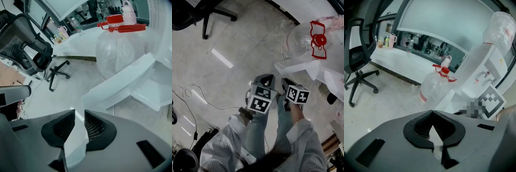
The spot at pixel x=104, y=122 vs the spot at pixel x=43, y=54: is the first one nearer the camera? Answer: Yes.
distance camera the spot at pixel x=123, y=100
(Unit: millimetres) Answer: 426 millimeters.
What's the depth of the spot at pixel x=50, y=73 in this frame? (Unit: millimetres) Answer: 911 millimeters.
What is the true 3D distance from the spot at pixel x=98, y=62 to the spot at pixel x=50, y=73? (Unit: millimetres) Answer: 992 millimeters.
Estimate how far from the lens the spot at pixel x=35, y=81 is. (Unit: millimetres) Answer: 1665 millimeters.
